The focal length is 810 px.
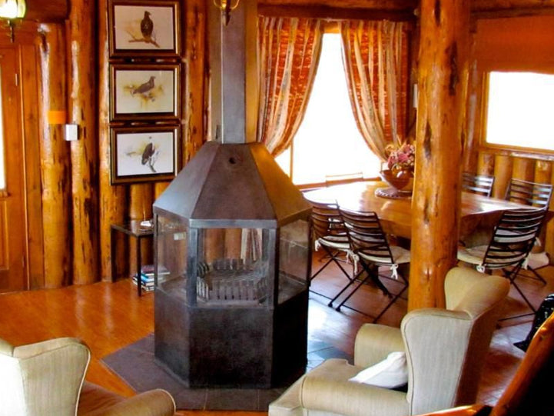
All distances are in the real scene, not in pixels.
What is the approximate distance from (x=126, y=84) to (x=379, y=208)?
91.0 inches

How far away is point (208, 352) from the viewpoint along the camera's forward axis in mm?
4713

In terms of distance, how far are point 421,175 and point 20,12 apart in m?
3.10

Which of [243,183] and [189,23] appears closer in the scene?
[243,183]

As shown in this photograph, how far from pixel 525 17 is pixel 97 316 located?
4.96 meters

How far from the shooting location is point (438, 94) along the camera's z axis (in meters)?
4.10

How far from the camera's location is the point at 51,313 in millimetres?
6067

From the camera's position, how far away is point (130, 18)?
6.57 metres

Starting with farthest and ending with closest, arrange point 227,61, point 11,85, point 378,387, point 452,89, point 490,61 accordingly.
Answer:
point 490,61 → point 11,85 → point 227,61 → point 452,89 → point 378,387

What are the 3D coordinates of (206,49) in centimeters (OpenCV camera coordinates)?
(-62, -138, 699)

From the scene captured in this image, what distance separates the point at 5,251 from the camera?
21.7 ft

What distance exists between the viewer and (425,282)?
14.0 ft

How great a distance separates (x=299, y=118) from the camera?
27.5 feet

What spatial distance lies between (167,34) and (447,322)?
14.3 feet

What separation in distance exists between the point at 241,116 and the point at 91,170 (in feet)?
7.42

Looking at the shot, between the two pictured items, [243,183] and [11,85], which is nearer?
[243,183]

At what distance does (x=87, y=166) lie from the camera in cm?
671

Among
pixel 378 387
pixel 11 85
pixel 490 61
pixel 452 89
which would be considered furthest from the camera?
pixel 490 61

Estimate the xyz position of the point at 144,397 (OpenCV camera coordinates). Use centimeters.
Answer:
(-54, 77, 328)

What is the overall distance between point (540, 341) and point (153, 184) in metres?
6.40

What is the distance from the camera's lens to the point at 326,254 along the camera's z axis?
7868 millimetres

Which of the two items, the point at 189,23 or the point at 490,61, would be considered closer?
the point at 189,23

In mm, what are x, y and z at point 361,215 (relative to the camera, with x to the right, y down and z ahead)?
(599, 54, 5750)
